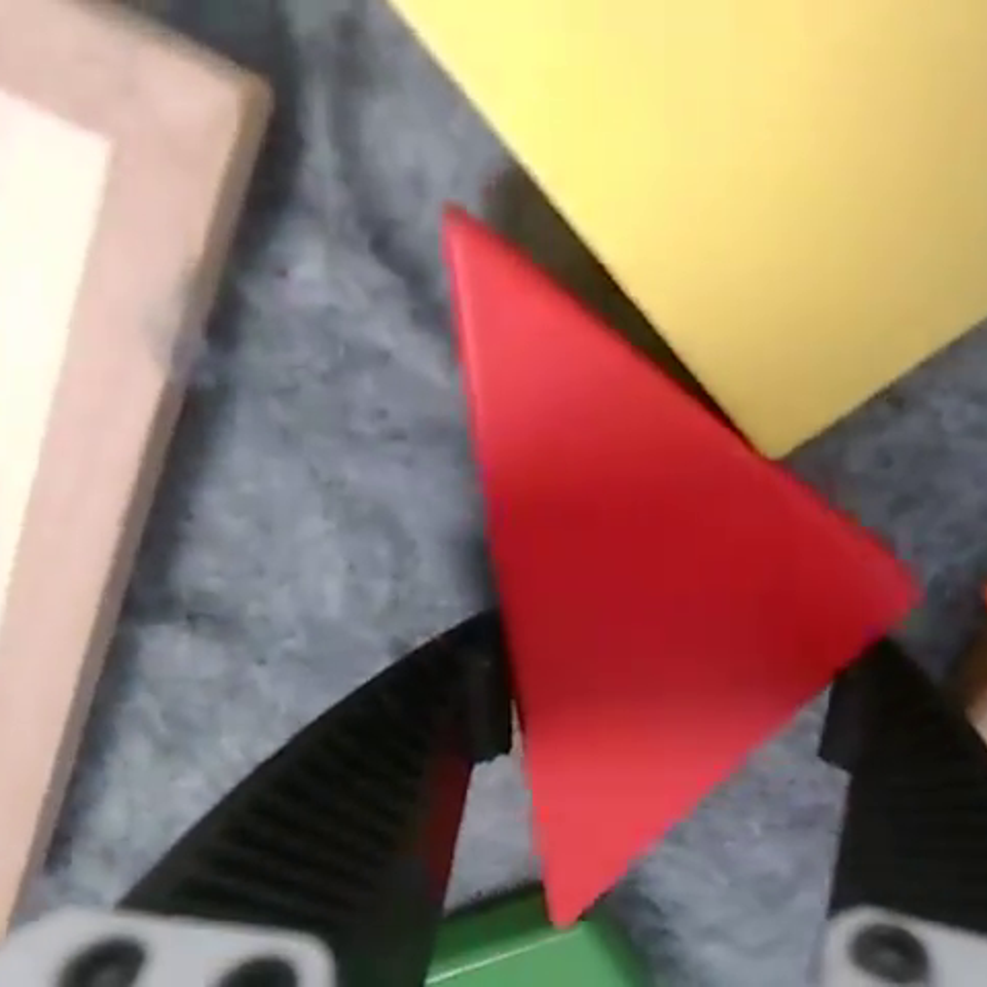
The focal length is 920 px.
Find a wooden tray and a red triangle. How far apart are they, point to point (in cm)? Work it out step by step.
Wooden tray: at (83, 155), depth ≈ 8.9 cm
Red triangle: at (685, 595), depth ≈ 10.4 cm
Gap across the image ≈ 7.4 cm
Depth gap = 10.4 - 8.9 = 1.5 cm
Straight-line distance = √(gap across the image² + depth gap²) = √(7.4² + 1.5²) = 7.6 cm
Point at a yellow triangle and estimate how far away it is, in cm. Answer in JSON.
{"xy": [819, 186], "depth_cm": 8.3}
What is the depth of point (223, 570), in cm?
11.2
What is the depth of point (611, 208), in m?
0.084
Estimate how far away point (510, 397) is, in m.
0.091
